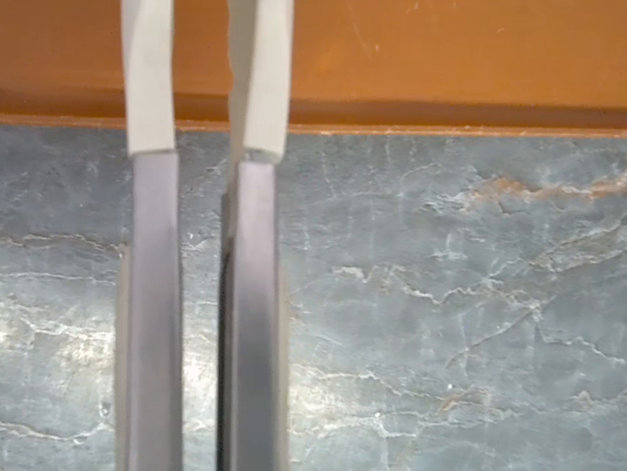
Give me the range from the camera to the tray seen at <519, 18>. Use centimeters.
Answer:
The distance between the lens and the tray seen at <519, 18> is 19.1 cm.
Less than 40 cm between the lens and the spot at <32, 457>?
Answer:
Yes
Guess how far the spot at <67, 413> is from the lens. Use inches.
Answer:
Looking through the camera, the spot at <67, 413> is about 6.1 in away.
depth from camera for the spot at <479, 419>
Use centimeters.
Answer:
The camera is separated from the spot at <479, 419> by 23.2 cm.
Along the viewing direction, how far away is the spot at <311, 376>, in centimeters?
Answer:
The spot at <311, 376> is at a depth of 19.4 cm.
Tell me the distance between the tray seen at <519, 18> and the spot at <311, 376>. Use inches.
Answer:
The direct distance between the tray seen at <519, 18> and the spot at <311, 376> works out to 5.7 in.
